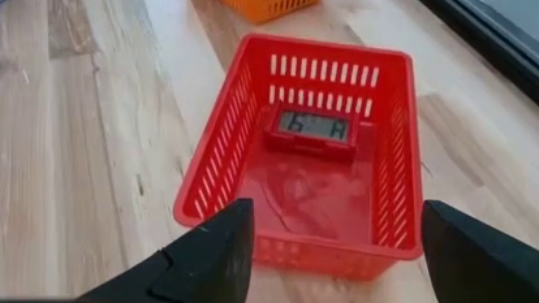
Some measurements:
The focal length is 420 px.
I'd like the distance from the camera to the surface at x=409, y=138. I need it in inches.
I'd say 8.8 inches.
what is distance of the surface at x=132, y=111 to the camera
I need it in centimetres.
31.9 centimetres.
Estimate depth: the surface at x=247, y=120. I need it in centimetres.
29.0 centimetres or so.
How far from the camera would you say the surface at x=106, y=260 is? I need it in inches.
Around 9.4 inches.
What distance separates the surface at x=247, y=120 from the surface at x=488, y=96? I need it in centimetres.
About 20.1 centimetres, straight-line.
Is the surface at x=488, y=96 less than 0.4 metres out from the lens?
yes
